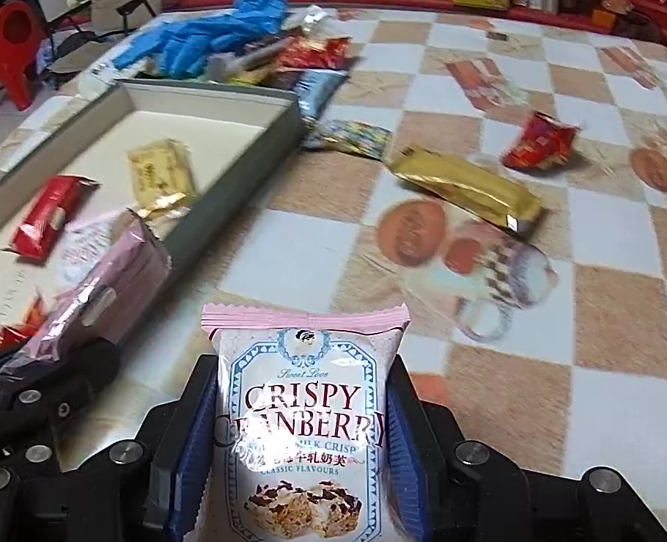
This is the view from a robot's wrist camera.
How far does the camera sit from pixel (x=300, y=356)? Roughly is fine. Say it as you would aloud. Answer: ten centimetres
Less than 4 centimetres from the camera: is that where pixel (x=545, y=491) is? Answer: no
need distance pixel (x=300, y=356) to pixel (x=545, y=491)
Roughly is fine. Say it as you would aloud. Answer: six centimetres
